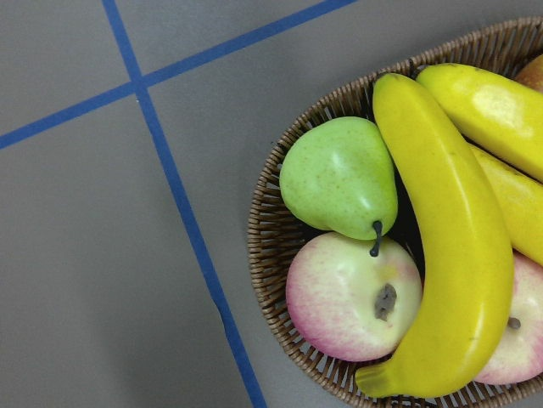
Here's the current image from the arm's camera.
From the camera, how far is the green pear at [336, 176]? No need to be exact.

The distance from the camera to the green pear at [336, 176] comes out to 22 cm.

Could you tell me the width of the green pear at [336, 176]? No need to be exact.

The real-world width of the green pear at [336, 176] is close to 7 cm.

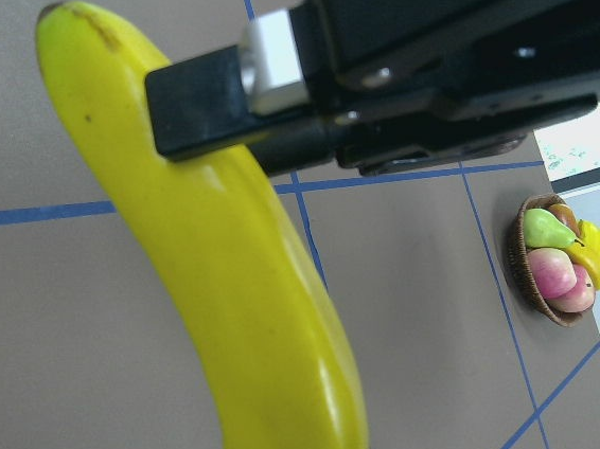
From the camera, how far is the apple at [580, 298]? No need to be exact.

The distance from the camera to the apple at [580, 298] comes out to 89 cm.

